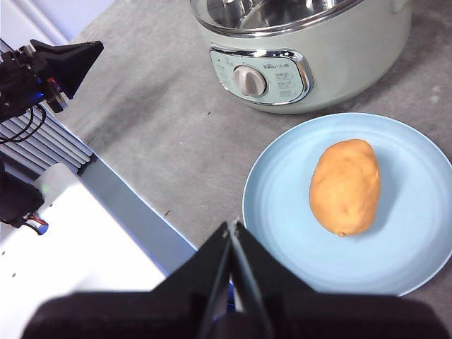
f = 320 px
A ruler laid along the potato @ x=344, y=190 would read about 0.088 meters.
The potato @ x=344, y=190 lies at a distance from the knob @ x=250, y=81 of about 0.152 meters.
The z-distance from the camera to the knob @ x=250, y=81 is 0.342 meters.
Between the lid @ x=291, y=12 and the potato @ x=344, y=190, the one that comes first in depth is the potato.
